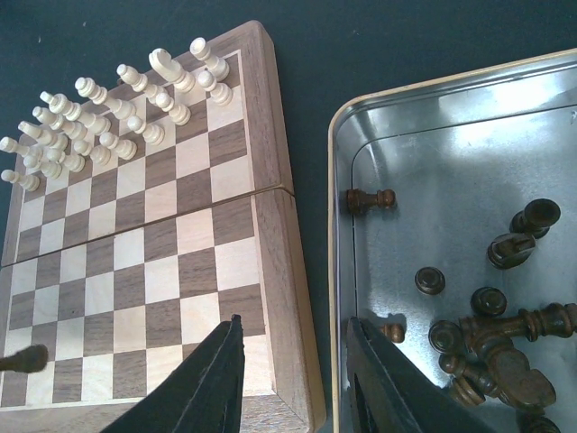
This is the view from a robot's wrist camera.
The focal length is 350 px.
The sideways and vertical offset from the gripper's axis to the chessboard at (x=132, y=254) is 0.120 metres left and 0.069 metres down.
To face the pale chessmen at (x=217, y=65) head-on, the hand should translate 0.057 metres left and 0.059 metres up.
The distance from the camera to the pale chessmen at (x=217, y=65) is 0.263 metres.
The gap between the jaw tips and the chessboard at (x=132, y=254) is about 0.205 metres.
